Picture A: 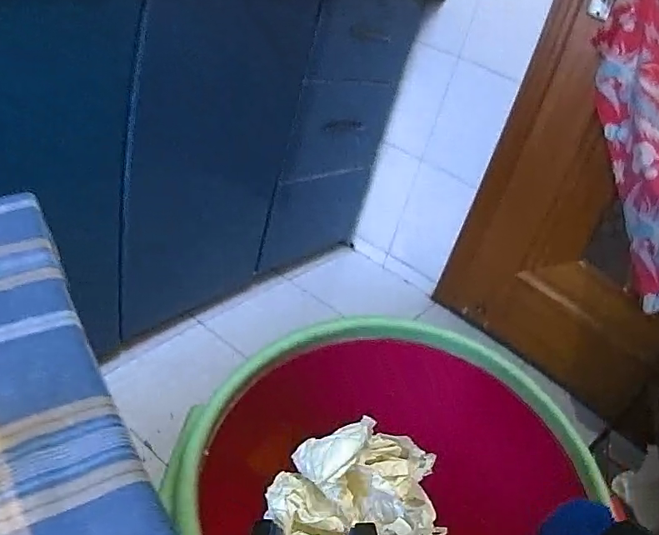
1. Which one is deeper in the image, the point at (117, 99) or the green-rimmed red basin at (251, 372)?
the point at (117, 99)
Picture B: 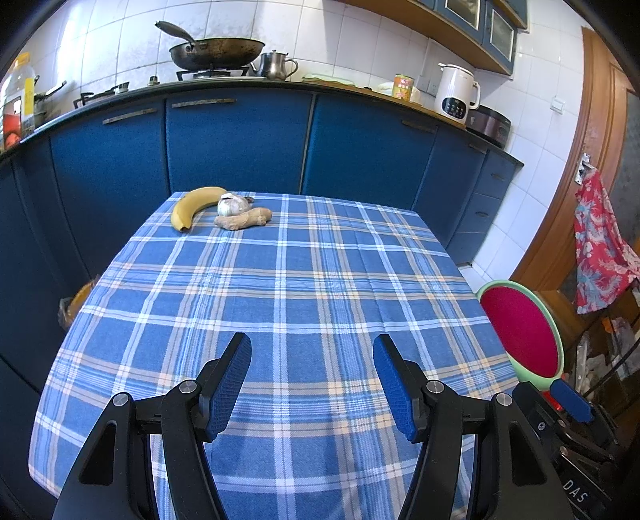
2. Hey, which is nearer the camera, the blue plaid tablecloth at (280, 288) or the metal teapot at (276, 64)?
the blue plaid tablecloth
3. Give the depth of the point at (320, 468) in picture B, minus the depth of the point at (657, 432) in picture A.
-57.3 centimeters
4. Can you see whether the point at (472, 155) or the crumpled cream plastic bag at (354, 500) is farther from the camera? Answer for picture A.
the point at (472, 155)
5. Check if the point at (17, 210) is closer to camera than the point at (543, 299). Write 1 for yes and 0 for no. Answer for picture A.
1
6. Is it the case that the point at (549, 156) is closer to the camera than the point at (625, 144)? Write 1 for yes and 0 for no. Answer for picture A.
0
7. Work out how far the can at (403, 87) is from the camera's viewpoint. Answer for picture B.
about 66.5 centimeters
